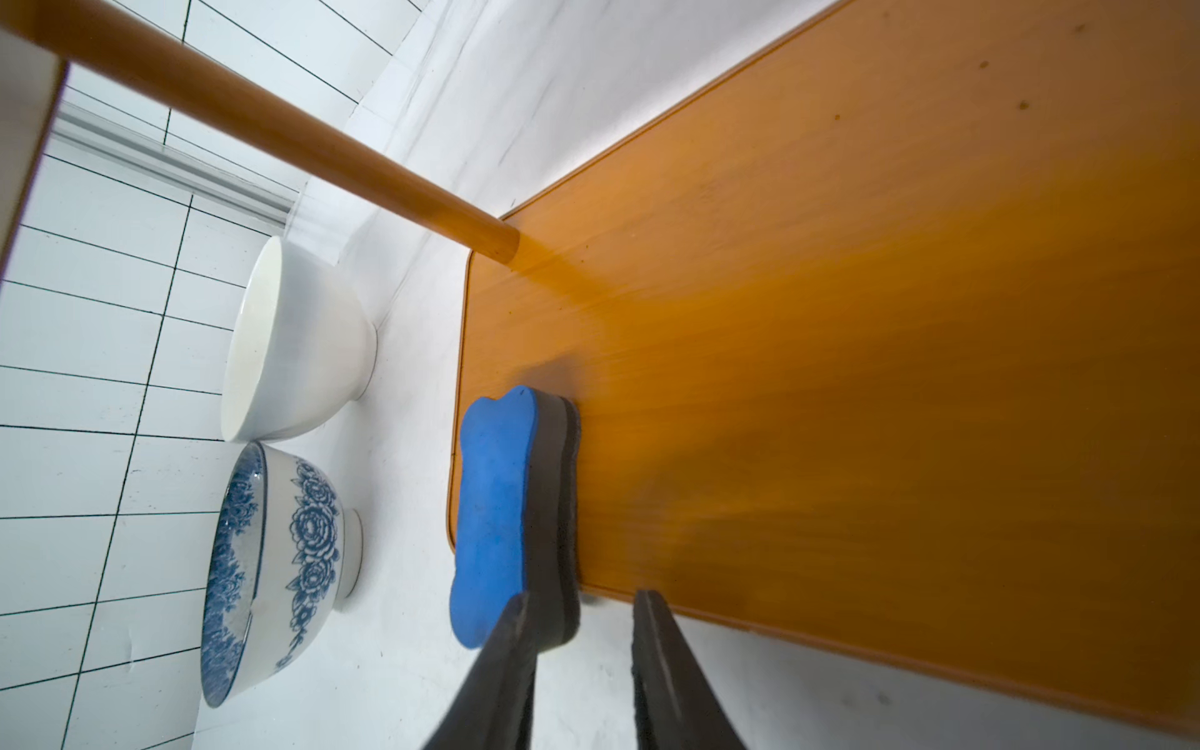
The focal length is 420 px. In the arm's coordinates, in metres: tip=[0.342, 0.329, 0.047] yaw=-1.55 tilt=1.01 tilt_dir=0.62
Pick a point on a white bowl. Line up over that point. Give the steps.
White bowl: at (302, 347)
Spot straight below the gripper: (654, 600)
Offset right in the picture ≈ -0.193 m
Offset up in the picture ≈ 0.103 m
Picture right, in the arm's axes = (cos(yaw), sin(yaw)) = (cos(-1.55), sin(-1.55)) = (0.021, -1.000)
Picture up, in the arm's axes = (-sin(yaw), cos(yaw)) = (1.000, 0.021)
Move = offset right × picture right + offset up × picture up = -0.193 × (0.021, -1.000) + 0.103 × (1.000, 0.021) = (0.099, 0.195) m
Goal = tip + move = (0.342, 0.329) + (0.099, 0.195) = (0.441, 0.524) m
Length of the move = √(0.099² + 0.195²) = 0.219 m
Lined up already (within 0.02 m)? 0.219 ≥ 0.02, so no
